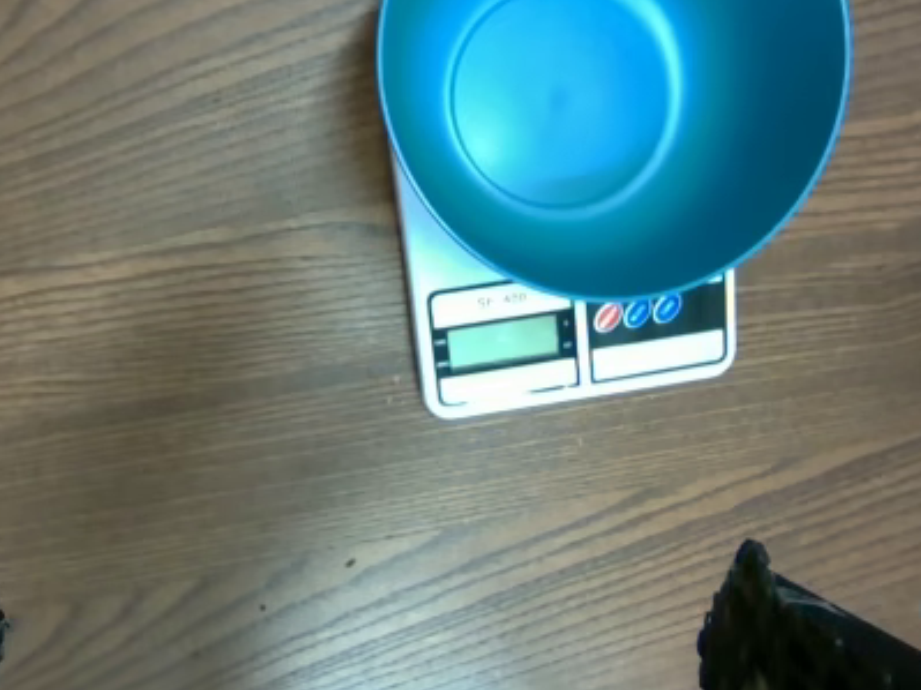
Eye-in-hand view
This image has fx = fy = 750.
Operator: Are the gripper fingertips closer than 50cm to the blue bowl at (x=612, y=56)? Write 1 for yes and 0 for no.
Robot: 1
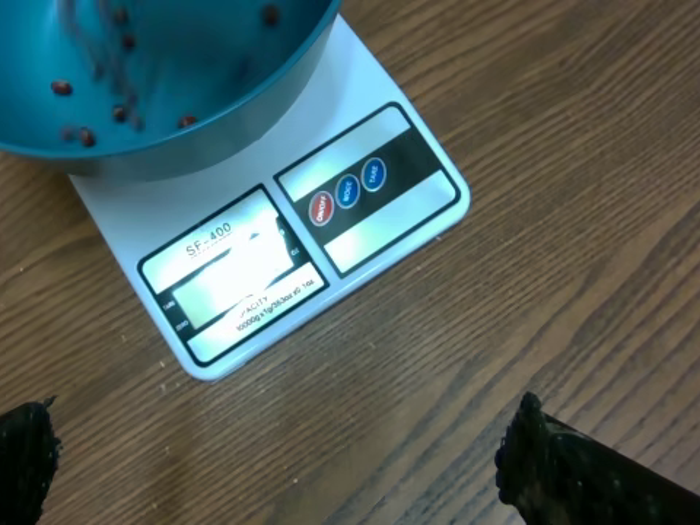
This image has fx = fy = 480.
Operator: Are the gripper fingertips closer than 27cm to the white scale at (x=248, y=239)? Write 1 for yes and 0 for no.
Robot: 1
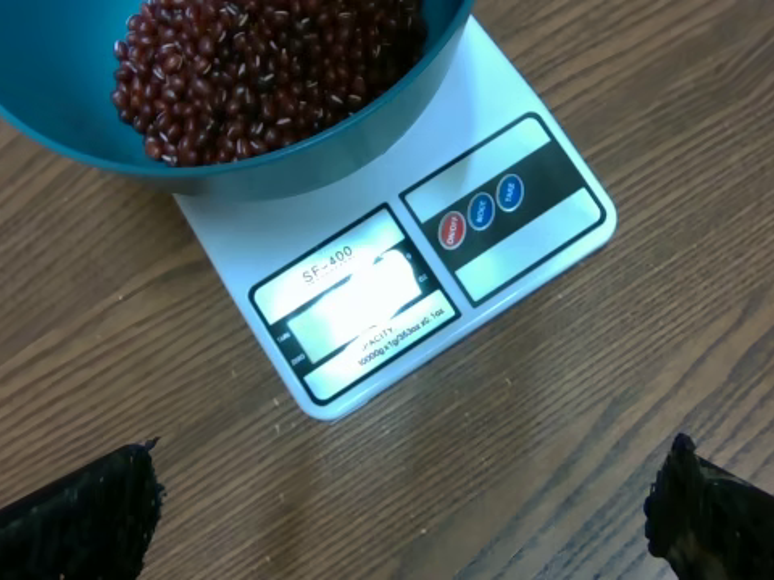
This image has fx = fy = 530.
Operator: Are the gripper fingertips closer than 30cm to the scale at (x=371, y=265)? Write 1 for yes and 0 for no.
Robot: 1
